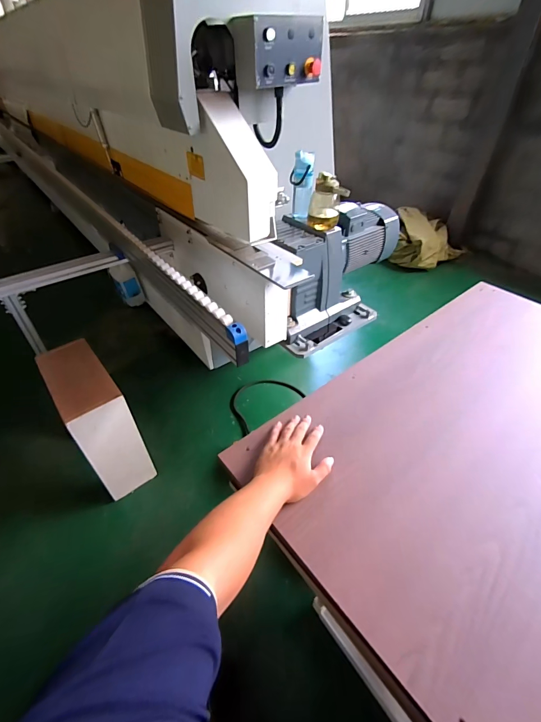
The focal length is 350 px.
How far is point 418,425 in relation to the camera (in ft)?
2.14

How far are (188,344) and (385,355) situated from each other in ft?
4.64

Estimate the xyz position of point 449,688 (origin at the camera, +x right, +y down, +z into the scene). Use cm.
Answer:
(19.8, 36.3, 39.1)

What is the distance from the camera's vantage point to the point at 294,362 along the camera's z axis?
201.3 cm

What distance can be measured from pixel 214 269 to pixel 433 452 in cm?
103.4

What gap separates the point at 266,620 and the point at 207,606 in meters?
0.90

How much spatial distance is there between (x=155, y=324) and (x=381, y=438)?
1796 millimetres

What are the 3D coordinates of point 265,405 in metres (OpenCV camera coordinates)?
(-0.030, 0.242, 1.882)

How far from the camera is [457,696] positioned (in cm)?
38.6

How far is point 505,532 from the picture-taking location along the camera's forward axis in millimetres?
505

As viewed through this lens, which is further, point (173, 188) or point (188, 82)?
point (173, 188)

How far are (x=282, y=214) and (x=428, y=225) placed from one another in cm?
164.4

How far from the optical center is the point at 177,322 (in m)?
2.07

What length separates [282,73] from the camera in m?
0.99

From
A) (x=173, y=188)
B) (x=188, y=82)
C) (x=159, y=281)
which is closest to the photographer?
(x=188, y=82)

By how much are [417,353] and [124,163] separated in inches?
70.53

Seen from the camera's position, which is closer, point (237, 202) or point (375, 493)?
point (375, 493)

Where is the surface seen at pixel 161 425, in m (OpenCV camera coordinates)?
(-0.517, 0.308, 1.637)

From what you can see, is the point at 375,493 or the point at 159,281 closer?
the point at 375,493

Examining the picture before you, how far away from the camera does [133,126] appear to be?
1.90 metres

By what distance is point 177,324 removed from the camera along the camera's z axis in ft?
6.80

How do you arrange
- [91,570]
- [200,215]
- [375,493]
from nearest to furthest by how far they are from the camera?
[375,493], [200,215], [91,570]

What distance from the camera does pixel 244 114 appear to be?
1079 mm
